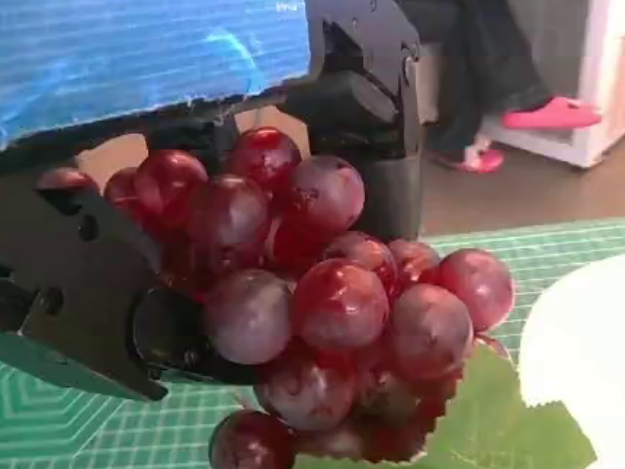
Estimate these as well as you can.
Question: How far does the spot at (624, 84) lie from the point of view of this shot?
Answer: roughly 179.9cm

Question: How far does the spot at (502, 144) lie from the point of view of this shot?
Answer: roughly 202.7cm

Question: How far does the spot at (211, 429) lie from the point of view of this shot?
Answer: roughly 28.7cm

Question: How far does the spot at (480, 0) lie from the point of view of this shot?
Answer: roughly 157.9cm

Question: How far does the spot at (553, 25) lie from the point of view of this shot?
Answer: roughly 167.4cm

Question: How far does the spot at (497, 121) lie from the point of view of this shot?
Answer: roughly 168.4cm

